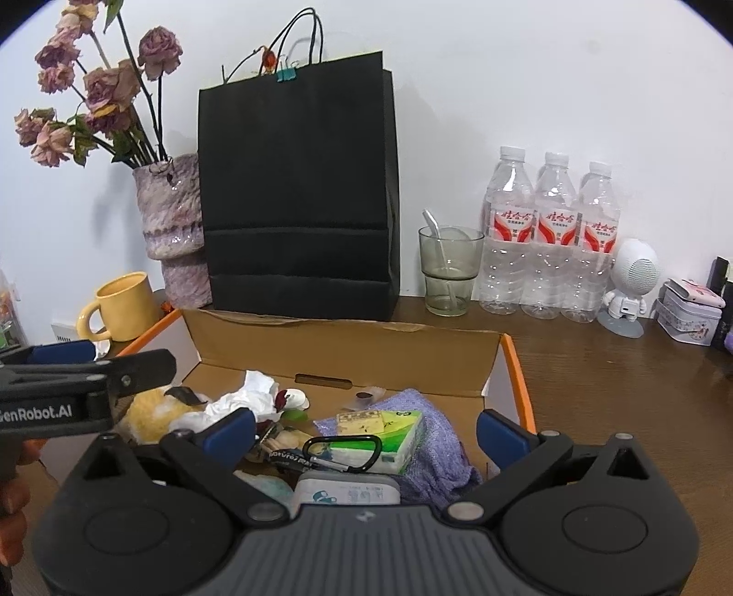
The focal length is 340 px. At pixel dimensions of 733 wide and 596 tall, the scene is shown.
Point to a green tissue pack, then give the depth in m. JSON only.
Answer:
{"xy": [390, 436], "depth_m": 0.210}

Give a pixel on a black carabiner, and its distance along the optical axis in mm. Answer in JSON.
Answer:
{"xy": [344, 452], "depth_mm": 204}

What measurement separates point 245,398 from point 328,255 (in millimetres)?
237

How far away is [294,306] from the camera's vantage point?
1.422 feet

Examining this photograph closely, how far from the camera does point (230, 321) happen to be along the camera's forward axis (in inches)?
12.74

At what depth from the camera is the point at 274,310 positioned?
0.443 meters

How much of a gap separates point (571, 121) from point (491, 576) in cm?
50.7

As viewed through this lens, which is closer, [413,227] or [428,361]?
[428,361]

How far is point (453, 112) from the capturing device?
37.6 cm

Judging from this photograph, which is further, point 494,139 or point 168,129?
point 168,129

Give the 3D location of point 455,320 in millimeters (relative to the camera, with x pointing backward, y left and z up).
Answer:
(-446, -115, 13)

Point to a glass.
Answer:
[449,271]

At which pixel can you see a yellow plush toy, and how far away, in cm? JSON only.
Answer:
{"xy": [151, 413], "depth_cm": 21.4}

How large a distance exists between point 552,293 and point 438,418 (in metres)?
0.289

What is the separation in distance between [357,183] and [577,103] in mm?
332

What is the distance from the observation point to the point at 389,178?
0.352 meters

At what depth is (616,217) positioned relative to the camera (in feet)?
1.127

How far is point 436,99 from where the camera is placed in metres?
0.372

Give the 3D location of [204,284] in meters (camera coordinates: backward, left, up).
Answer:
(-0.491, 0.259, 0.070)

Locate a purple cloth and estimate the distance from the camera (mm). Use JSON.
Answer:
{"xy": [440, 449], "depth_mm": 220}

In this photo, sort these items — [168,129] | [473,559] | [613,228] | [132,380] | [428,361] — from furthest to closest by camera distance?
[168,129] → [613,228] → [428,361] → [132,380] → [473,559]

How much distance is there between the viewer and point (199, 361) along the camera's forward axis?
360 mm
